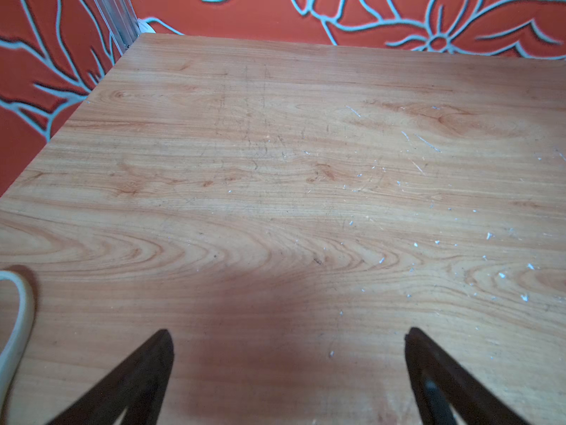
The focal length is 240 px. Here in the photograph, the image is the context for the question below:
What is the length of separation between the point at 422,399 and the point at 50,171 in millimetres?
328

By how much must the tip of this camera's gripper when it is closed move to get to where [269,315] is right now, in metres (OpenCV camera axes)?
(-0.010, 0.018, 0.069)

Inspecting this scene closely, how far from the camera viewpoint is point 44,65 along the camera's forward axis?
27.3cm

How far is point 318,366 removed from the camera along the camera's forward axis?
151 millimetres

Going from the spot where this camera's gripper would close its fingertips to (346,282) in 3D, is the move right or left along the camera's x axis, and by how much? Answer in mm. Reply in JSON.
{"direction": "right", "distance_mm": 46}

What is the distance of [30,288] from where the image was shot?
0.565 ft

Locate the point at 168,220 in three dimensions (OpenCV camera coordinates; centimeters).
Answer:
(-9.7, 0.6, 20.4)

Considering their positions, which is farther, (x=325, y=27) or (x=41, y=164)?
(x=325, y=27)

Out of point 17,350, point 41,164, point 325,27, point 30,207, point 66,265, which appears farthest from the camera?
point 325,27

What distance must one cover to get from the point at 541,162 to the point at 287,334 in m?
0.303

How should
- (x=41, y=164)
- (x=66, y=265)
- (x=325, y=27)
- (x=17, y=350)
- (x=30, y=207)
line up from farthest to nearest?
(x=325, y=27) > (x=41, y=164) > (x=30, y=207) > (x=66, y=265) > (x=17, y=350)

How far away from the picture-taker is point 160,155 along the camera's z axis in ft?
0.801

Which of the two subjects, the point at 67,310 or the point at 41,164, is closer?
the point at 67,310

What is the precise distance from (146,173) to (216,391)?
186mm

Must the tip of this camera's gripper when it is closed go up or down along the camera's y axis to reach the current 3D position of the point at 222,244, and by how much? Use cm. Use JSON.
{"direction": "up", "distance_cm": 2.4}

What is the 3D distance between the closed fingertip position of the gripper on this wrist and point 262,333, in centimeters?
7.1

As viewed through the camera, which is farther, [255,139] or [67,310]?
[255,139]

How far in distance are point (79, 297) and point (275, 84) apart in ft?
0.959

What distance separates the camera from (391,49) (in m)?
0.365

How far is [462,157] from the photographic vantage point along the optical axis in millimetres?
244

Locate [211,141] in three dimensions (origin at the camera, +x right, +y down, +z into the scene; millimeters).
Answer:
(-77, -72, 255)

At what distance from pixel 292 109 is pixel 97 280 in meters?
0.244

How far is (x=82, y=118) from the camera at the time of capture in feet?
0.913

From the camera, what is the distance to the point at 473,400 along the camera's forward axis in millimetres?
65

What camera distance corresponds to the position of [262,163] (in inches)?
9.35

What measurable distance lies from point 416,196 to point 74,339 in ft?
0.920

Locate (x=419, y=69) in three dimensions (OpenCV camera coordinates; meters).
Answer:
(0.195, -0.191, 0.333)
